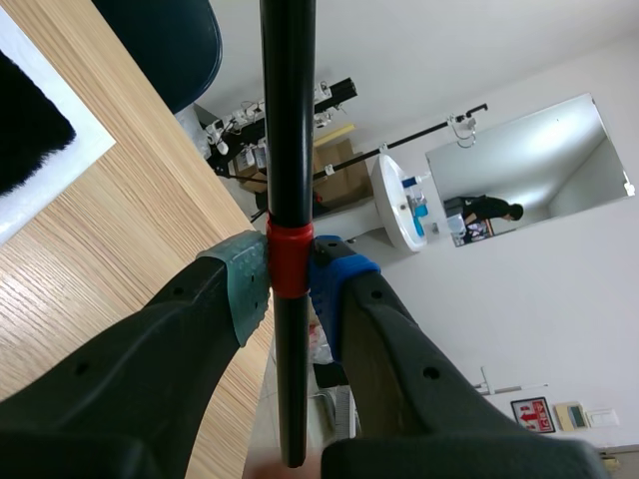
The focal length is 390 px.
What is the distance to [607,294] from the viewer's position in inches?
80.62

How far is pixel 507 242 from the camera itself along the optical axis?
2239 mm

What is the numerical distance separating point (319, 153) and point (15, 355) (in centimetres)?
210.4

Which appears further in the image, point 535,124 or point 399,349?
point 535,124

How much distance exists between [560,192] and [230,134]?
6.059 feet

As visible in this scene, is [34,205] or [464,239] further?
[464,239]

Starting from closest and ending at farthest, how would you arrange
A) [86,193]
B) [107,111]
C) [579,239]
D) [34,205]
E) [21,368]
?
[34,205]
[21,368]
[86,193]
[107,111]
[579,239]

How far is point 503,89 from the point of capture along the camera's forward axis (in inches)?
87.84

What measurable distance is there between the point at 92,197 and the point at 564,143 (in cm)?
245.3

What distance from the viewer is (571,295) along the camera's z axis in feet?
6.935

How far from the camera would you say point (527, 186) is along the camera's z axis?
7.459 ft

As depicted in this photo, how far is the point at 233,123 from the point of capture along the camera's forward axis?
5.649 feet

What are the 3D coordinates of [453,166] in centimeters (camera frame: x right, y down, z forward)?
(77.2, -43.1, 235.7)

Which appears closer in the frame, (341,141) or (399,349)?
(399,349)

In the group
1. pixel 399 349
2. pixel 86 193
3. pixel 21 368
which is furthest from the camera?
pixel 86 193

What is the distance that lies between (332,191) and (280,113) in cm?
219.3

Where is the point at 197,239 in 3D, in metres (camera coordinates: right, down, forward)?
(-0.144, 0.003, 0.436)

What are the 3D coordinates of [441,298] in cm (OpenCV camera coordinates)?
(69.3, 36.8, 233.7)

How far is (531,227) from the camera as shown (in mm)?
2200

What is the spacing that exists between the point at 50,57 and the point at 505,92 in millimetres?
2386

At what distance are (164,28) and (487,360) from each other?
2.314m

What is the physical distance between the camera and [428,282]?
236.2 centimetres

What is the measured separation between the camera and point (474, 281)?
7.504ft
